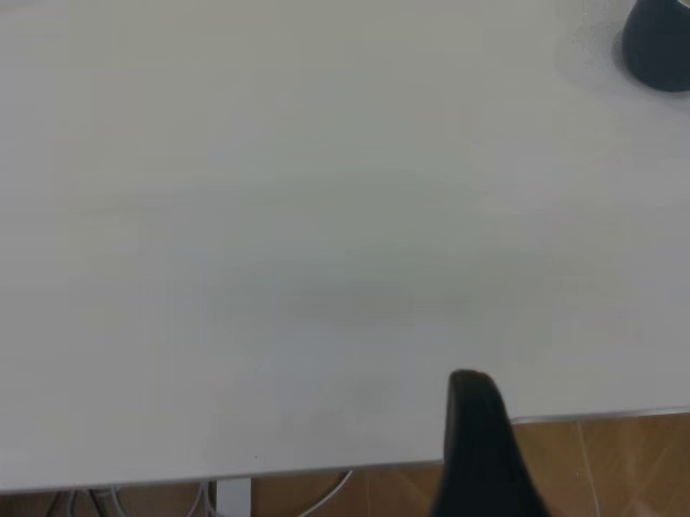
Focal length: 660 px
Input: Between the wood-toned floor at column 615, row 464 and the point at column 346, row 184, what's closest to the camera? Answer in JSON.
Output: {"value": "point at column 346, row 184"}
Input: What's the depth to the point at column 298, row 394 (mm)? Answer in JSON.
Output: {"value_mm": 464}
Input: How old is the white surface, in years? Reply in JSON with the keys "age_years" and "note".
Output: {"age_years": null, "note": "The photo can't show how old the surface is."}
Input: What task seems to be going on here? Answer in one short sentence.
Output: No clear task can be made out, as nothing is being held or moved in view.
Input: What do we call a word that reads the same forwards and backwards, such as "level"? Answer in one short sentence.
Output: It is called a palindrome.
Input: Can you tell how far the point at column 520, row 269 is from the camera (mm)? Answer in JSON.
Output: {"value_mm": 507}
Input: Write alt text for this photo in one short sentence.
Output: A mostly bare white surface seen from above, with dark objects at the edges and a brown tiled floor below.
